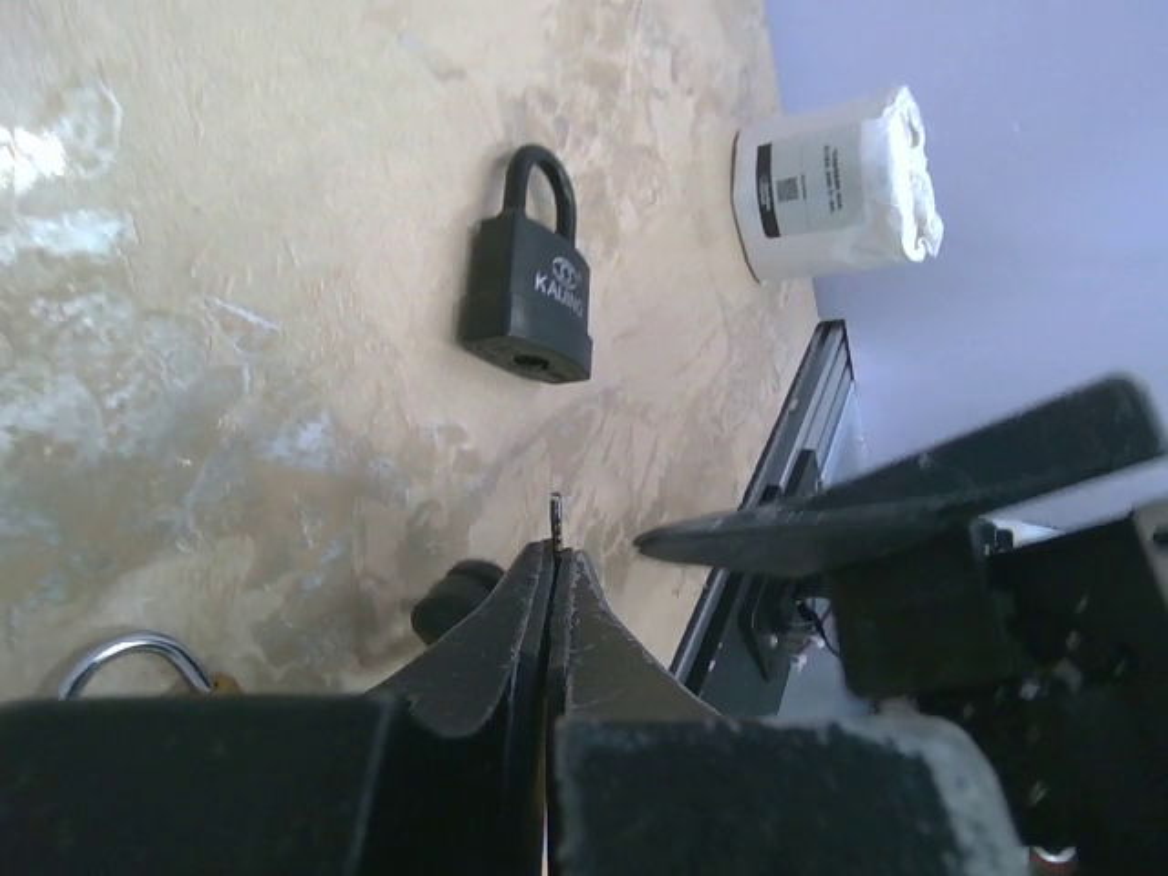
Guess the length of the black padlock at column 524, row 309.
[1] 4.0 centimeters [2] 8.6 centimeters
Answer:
2
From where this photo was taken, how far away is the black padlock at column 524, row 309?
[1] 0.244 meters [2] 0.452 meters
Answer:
1
